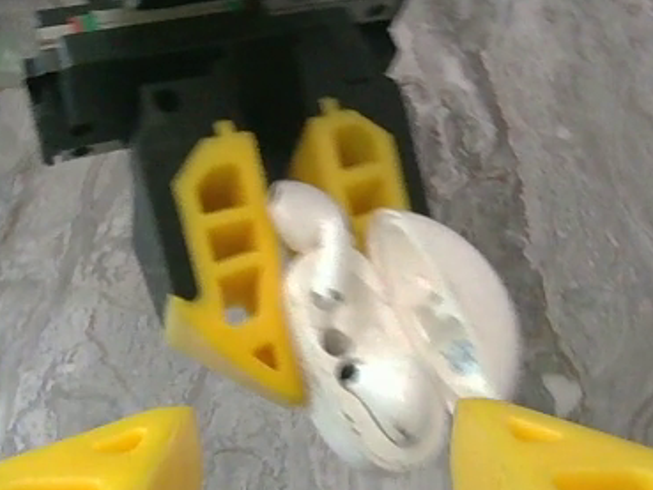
1. The surface at x=344, y=413 is how far from the camera?
The camera is 5.4 inches from the surface at x=344, y=413.
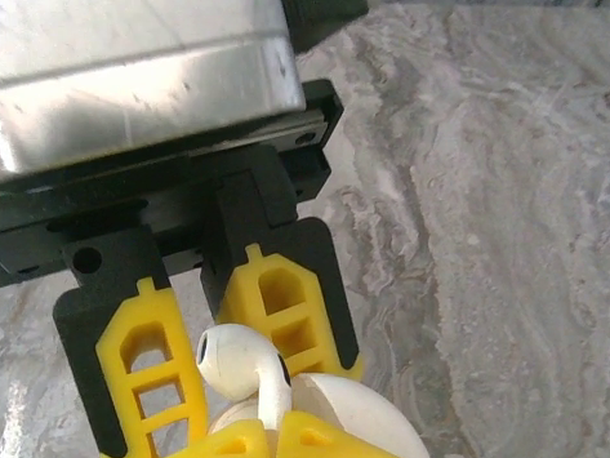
2. The earbud at x=239, y=359 is how far from the camera?
The camera is 4.0 inches from the earbud at x=239, y=359.
